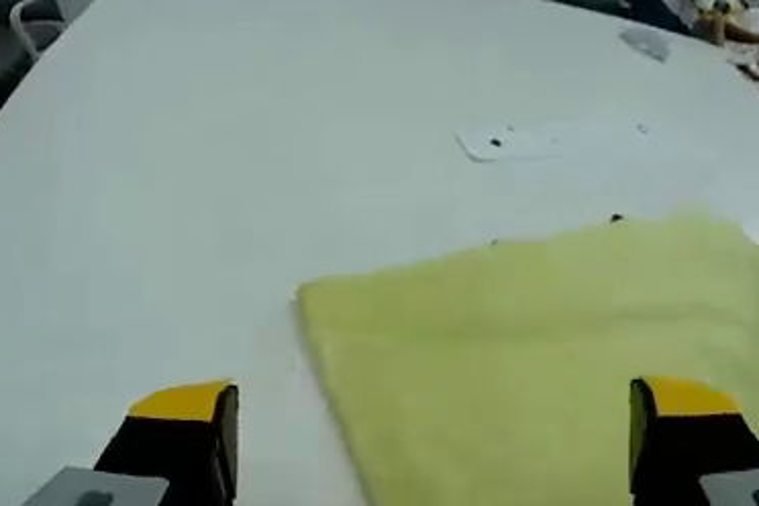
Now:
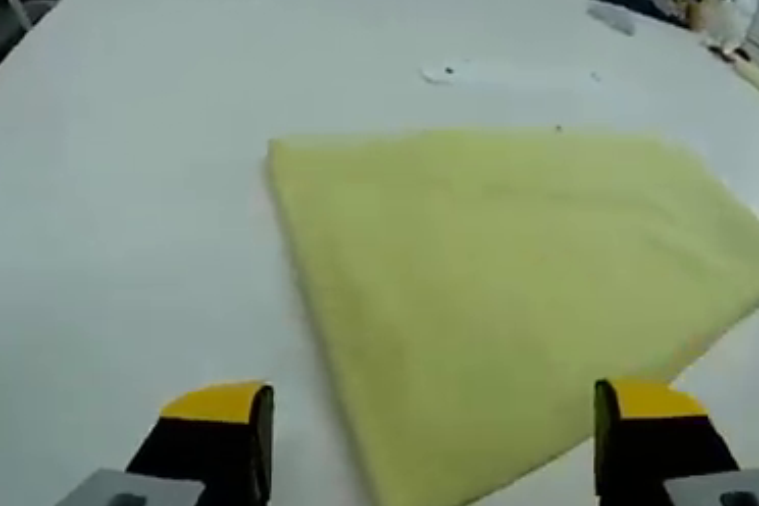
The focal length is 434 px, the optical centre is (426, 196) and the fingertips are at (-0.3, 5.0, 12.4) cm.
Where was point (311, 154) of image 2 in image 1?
[350, 295]
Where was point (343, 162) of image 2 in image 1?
[389, 307]
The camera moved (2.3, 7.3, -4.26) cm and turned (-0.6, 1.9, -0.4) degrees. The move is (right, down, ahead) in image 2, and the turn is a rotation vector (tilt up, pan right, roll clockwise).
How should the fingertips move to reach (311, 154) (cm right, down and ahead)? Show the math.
Same point in image 1: (350, 295)
Lens distortion: small
Corrected for the turn = (350, 295) rotated by (0.6, -1.9, 0.4) degrees = (335, 290)
Parallax in y = 290 − 154 = 136 px
Pixels from centre = 290 − 196 = 94 px
Depth = (focal length × move down − pixels from centre × move ahead) / parallax = (434 × 7.3 − 94 × (-4.26)) / 136 = (3168.2 − (-400.44)) / 136 = 3568.64 / 136 = 26.2 cm
Right of the camera ≈ -7.2 cm
Down from the camera ≈ -2.6 cm
Offset = (right, down, depth) − fingertips = (-7.2, -2.6, 26.2) − (-0.3, 5.0, 12.4) = (-6.9, -7.6, 13.8) cm
Is that point where the fingertips would close? no
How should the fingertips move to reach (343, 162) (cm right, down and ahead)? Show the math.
Same point in image 1: (389, 307)
Lens distortion: small
Corrected for the turn = (389, 307) rotated by (0.6, -1.9, 0.4) degrees = (374, 302)
Parallax in y = 302 − 162 = 140 px
Pixels from centre = 302 − 196 = 106 px
Depth = (focal length × move down − pixels from centre × move ahead) / parallax = (434 × 7.3 − 106 × (-4.26)) / 140 = (3168.2 − (-451.56)) / 140 = 3619.76 / 140 = 25.9 cm
Right of the camera = (x − centre x) × depth / focal length = (343 − 426) × 25.9 / 434 = -5.0 cm
Down from the camera = (y − centre y) × depth / focal length = (162 − 196) × 25.9 / 434 = -2.0 cm
Offset = (right, down, depth) − fingertips = (-5.0, -2.0, 25.9) − (-0.3, 5.0, 12.4) = (-4.7, -7.0, 13.5) cm
Is that point where the fingertips would close? no
